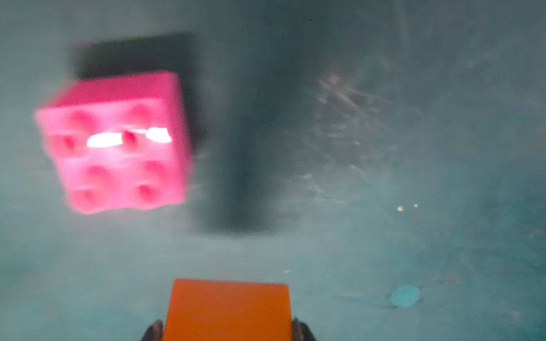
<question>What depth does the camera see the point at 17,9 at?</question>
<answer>9 cm</answer>
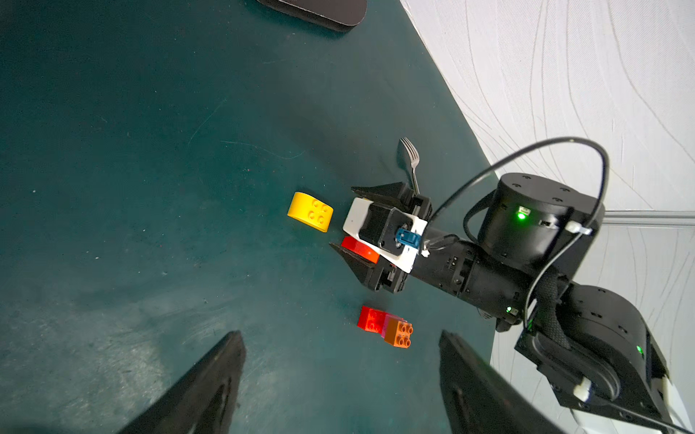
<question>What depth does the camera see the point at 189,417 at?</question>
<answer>6 cm</answer>
